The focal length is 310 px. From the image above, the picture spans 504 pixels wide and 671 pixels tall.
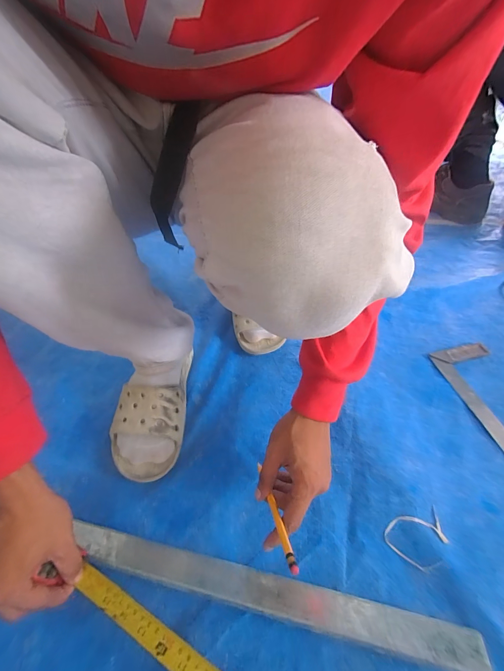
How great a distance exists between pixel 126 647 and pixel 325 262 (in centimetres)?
43.9

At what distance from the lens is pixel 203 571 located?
1.166 ft

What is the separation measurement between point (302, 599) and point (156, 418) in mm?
282

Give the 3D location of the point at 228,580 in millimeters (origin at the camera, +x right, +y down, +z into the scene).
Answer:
(-27, 277, 348)

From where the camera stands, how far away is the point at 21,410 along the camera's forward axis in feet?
1.037

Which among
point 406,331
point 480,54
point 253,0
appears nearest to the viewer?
point 253,0

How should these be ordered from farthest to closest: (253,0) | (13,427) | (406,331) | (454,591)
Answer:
(406,331)
(454,591)
(13,427)
(253,0)

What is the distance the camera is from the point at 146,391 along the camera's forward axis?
465 millimetres

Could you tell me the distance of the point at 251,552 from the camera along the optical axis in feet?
1.251

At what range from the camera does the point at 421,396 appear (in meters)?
0.506

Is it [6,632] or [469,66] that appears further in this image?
[6,632]

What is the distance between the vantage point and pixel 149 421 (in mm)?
457

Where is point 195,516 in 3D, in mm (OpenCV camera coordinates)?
(-75, 239, 406)

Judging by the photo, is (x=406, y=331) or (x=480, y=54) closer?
(x=480, y=54)

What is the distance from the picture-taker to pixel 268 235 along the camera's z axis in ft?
0.503

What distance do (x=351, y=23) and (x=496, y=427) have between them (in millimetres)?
518

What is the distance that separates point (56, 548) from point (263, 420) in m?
0.290

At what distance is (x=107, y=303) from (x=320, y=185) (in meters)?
0.222

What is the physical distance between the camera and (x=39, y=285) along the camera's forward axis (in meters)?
0.220

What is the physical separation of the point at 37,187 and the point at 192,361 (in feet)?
1.378

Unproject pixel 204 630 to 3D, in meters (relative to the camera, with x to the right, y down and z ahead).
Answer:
(-0.051, 0.317, 0.330)

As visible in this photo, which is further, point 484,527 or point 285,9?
point 484,527

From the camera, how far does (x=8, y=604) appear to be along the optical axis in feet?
0.914
